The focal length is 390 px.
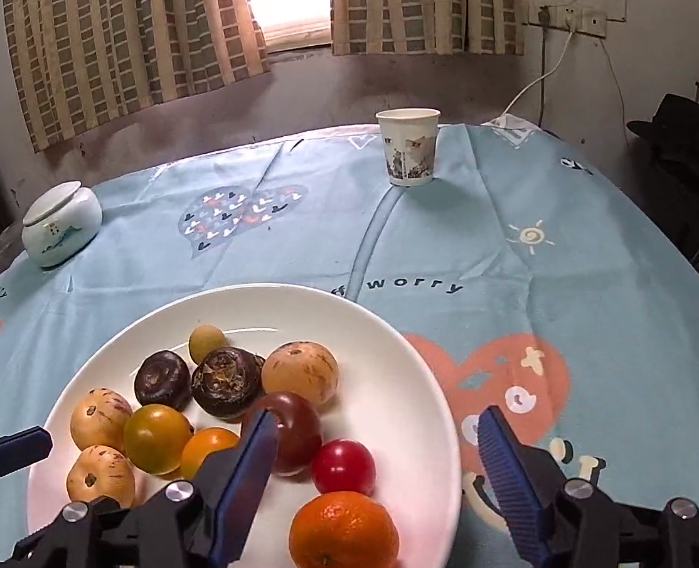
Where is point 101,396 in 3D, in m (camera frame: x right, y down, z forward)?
(-0.156, 0.065, 0.196)

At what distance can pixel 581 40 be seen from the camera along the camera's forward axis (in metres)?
0.792

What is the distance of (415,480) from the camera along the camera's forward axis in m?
0.159

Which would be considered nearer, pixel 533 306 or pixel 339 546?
pixel 339 546

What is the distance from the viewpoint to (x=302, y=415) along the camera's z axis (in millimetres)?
171

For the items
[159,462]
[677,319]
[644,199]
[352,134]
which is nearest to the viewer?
[159,462]

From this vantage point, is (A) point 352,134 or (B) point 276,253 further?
(A) point 352,134

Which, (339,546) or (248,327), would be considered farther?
(248,327)

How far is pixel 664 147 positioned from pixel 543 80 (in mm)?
388

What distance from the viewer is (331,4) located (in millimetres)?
737

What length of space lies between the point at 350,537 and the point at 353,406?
0.091 m

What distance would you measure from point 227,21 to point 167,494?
104.6 cm

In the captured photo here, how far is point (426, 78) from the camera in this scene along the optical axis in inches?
36.87

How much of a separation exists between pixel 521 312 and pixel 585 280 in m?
0.065

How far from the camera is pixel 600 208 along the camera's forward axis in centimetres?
31.7

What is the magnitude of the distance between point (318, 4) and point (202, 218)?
78.0 cm

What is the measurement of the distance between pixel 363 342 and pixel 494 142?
40.9 centimetres

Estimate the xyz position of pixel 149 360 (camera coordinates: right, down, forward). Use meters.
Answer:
(-0.132, 0.047, 0.226)

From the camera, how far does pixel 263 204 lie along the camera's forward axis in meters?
0.442

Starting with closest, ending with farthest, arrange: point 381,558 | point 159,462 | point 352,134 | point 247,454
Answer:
1. point 247,454
2. point 381,558
3. point 159,462
4. point 352,134

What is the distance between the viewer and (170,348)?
0.251 metres

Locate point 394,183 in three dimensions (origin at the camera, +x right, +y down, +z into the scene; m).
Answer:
(0.051, -0.117, 0.435)

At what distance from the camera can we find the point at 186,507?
68 mm
